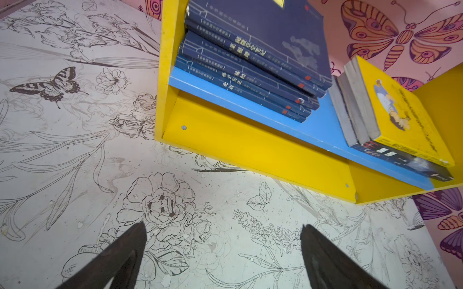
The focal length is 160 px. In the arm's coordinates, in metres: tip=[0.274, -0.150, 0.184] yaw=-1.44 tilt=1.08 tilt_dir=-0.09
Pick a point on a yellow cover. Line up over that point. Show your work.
Yellow cover: at (407, 128)
Spot straight below the gripper: (172, 245)
Offset right in the image ≈ 0.307 m
Offset up in the image ≈ 0.142 m
Image right, in the arm's axes = (cos(yaw), sin(yaw)) = (cos(-1.44), sin(-1.44)) = (0.130, -0.991)
Image up, in the arm's axes = (-sin(yaw), cos(yaw)) = (0.991, 0.130)
Move = offset right × image right + offset up × image up = 0.307 × (0.130, -0.991) + 0.142 × (0.991, 0.130) = (0.181, -0.286) m
Goal = tip + move = (0.274, -0.150) + (0.181, -0.286) = (0.455, -0.436) m
Length of the move = √(0.181² + (-0.286)²) = 0.338 m
Lined up to begin with (within 0.02 m)? 0.338 ≥ 0.02, so no
